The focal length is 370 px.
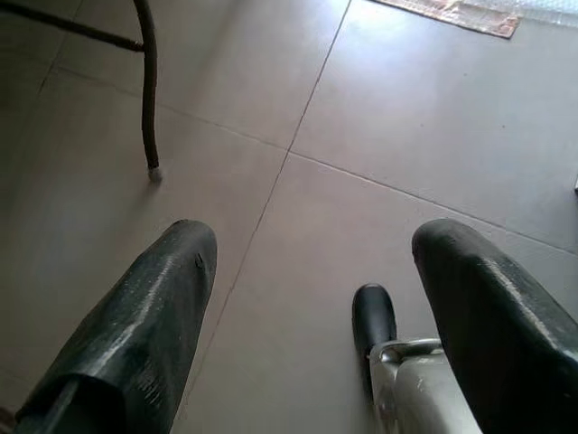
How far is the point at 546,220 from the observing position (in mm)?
623

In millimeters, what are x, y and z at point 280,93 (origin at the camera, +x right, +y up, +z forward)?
(-23, 242, 714)

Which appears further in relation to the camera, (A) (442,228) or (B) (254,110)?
(B) (254,110)

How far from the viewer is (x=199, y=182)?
0.712m

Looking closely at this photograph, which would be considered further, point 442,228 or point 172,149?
point 172,149

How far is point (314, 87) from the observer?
0.705 metres

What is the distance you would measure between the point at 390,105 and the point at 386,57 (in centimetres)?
9.6

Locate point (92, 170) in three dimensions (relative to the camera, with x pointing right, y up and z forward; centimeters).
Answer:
(-43.5, 10.4, 79.6)

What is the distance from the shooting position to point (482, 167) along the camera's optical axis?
64.6 centimetres

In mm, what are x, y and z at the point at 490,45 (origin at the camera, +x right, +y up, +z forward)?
(363, 316, 668)

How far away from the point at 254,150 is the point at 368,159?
0.707ft

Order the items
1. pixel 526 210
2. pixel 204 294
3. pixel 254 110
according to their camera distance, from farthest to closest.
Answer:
pixel 254 110
pixel 526 210
pixel 204 294

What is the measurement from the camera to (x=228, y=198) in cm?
69.9

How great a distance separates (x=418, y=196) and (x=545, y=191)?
21.1 centimetres

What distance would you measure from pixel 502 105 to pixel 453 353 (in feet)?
2.311

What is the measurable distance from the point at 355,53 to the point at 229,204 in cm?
37.6

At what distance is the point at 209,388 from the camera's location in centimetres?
64.7

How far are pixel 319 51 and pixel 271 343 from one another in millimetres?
557

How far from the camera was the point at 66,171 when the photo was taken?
0.824 m

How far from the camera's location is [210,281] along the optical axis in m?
0.099

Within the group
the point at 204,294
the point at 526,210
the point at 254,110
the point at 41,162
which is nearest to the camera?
the point at 204,294

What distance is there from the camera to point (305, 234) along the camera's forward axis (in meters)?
0.670

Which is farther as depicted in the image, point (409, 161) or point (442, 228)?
point (409, 161)
